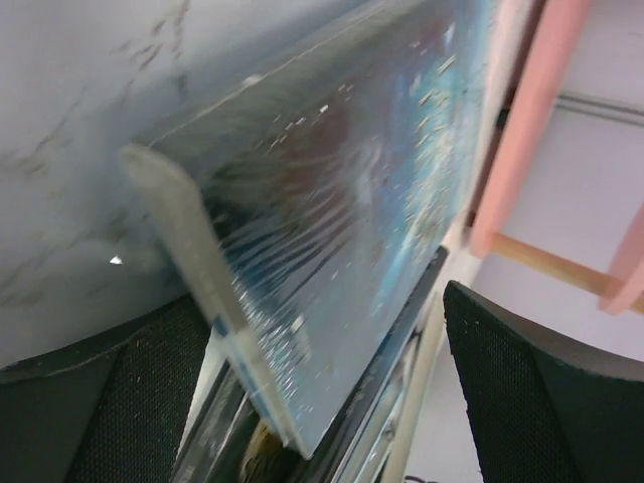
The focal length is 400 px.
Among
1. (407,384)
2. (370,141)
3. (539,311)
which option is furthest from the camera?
(539,311)

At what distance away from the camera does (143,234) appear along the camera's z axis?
0.373 ft

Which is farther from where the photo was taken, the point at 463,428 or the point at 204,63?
the point at 463,428

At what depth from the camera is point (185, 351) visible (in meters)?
0.123

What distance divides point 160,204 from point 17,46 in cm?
3.9

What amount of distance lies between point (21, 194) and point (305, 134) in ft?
0.209

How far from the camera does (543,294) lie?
0.791 metres

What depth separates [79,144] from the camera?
0.294ft

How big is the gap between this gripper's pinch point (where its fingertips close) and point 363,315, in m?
0.031

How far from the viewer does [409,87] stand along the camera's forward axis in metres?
0.137

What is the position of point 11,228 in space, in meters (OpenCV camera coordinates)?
(-0.069, -0.003, 0.085)

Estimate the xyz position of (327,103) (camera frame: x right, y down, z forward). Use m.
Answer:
(0.000, -0.035, 0.099)

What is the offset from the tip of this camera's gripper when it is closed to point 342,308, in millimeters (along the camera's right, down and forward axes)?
(7, 6, 1)

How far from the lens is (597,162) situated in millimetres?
786

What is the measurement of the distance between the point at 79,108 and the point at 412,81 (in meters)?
0.102

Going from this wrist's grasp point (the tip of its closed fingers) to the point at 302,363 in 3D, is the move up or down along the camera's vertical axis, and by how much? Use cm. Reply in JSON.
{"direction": "down", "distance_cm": 2.3}

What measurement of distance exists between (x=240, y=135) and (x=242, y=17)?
53mm

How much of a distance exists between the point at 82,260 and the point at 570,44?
0.527 metres

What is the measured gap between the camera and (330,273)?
0.434 feet

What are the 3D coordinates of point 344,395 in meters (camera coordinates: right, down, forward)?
(0.008, 0.070, 0.179)

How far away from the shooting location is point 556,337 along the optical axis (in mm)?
94

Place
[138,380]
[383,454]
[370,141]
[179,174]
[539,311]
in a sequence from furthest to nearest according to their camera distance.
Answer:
[539,311], [383,454], [370,141], [138,380], [179,174]

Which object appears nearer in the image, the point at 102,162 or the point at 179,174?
the point at 179,174

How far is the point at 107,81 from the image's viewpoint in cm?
8.9

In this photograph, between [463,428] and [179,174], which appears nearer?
[179,174]

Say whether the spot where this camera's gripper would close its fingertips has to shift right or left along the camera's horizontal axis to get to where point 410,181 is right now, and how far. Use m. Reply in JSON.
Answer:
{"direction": "right", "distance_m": 0.037}
